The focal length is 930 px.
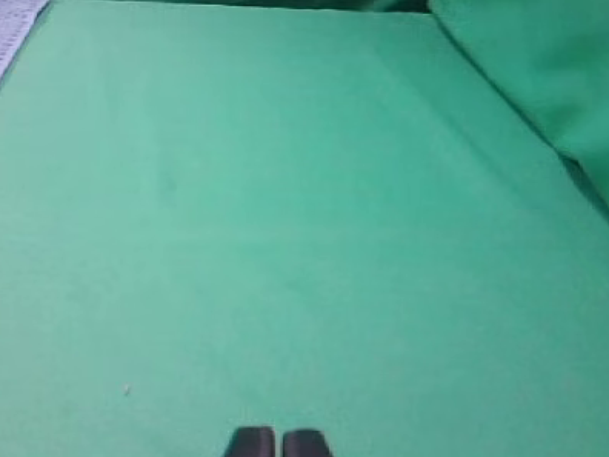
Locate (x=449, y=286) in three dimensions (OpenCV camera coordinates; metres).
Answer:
(0.060, 0.024, 0.392)

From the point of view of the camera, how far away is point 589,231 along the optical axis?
43.2cm

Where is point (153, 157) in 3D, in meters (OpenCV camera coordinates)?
(-0.074, -0.034, 0.457)

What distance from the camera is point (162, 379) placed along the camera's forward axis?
31.9 centimetres

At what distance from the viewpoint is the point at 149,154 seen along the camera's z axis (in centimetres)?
45.9

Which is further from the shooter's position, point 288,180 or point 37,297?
point 288,180

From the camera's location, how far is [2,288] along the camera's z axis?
34.4cm

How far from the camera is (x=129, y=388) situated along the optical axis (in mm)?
313

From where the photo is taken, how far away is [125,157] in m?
0.45

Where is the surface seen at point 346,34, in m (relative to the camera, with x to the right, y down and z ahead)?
(0.027, -0.124, 0.621)

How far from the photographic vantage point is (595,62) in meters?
0.45

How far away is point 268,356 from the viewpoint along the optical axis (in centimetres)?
33.7

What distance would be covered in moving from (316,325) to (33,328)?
106mm

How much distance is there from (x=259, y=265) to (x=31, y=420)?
4.92 inches

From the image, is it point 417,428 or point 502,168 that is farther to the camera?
point 502,168

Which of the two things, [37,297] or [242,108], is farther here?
[242,108]

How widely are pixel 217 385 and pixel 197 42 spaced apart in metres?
0.32

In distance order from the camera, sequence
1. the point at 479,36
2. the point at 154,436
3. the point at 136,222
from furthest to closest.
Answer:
the point at 479,36, the point at 136,222, the point at 154,436

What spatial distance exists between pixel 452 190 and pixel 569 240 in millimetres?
65

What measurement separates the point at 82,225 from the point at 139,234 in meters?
0.02

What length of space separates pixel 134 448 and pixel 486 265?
185 mm

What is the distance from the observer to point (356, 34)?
2.041 feet

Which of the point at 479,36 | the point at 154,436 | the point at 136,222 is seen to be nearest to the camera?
the point at 154,436
